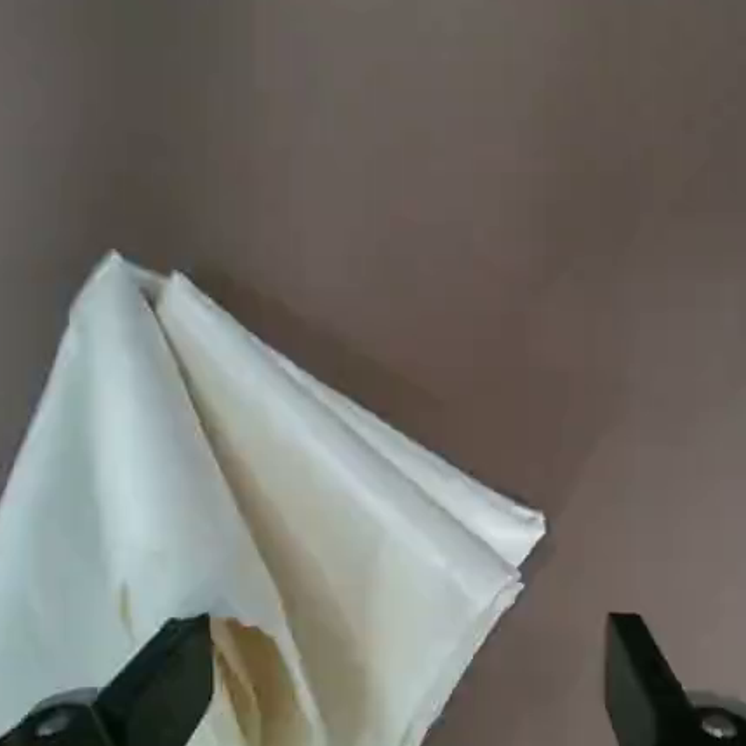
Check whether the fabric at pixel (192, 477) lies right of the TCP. No.
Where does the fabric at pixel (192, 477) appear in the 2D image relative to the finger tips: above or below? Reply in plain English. The fabric at pixel (192, 477) appears above the finger tips in the 2D image.
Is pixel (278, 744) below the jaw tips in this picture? Yes.
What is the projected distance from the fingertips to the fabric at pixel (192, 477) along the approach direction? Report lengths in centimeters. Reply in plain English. The fingertips would draw even with the fabric at pixel (192, 477) after a forward move of 3.9 centimeters.
